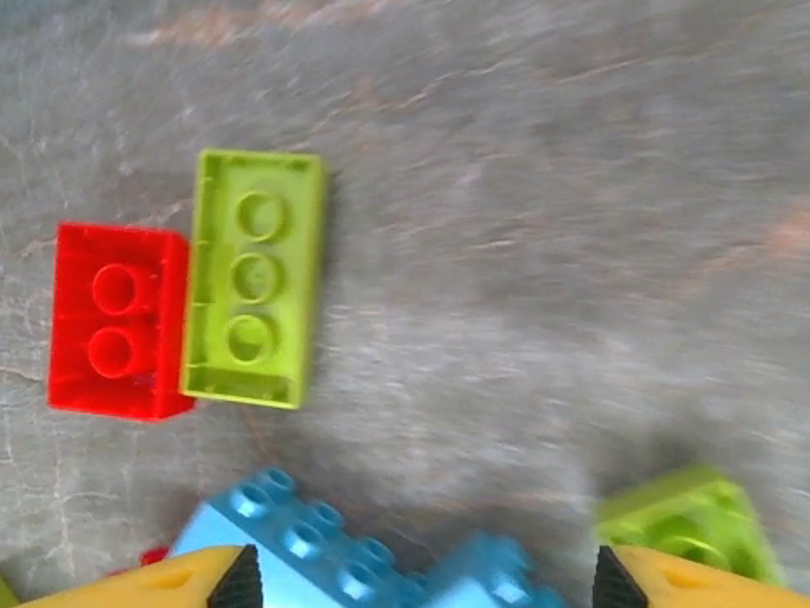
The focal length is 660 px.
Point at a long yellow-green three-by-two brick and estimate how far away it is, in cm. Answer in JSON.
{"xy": [258, 214], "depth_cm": 17.1}
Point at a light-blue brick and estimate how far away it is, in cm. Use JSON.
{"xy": [337, 602], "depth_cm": 14.9}
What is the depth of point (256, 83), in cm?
18.0
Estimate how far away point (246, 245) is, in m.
0.172
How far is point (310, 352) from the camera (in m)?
0.178
